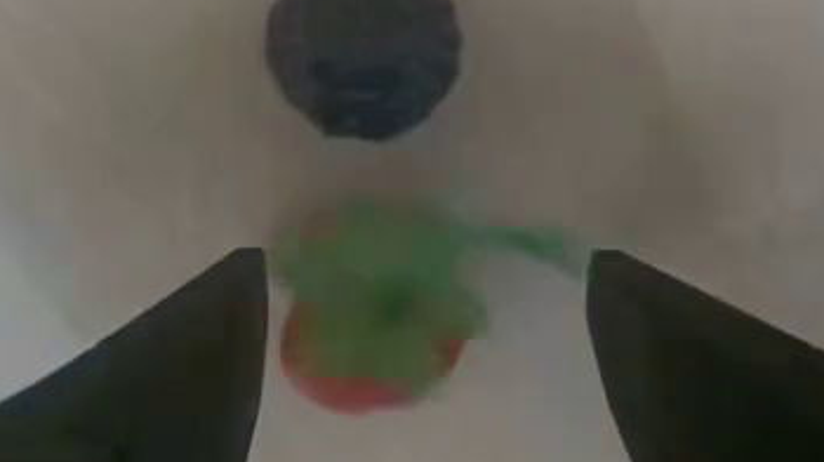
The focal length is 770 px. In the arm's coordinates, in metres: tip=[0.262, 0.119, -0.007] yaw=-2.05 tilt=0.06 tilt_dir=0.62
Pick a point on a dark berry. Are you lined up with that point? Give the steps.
Dark berry: pixel (363, 43)
Spot straight below the gripper: (446, 279)
Error right in the image ≈ -0.012 m
Error up in the image ≈ 0.036 m
Image right, in the arm's axes = (cos(yaw), sin(yaw)) = (cos(-2.05), sin(-2.05)) = (-0.461, -0.887)
Image up, in the arm's axes = (-sin(yaw), cos(yaw)) = (0.887, -0.461)
Move = error right * image right + error up * image up = -0.012 * (-0.461, -0.887) + 0.036 * (0.887, -0.461) = (0.037, -0.006) m
New position = tip + move = (0.262, 0.119) + (0.037, -0.006) = (0.299, 0.113) m
Distance to move = sqrt(0.037^2 + (-0.006)^2) = 0.037 m
Lined up (within 0.02 m)? 0.037 >= 0.02, so no
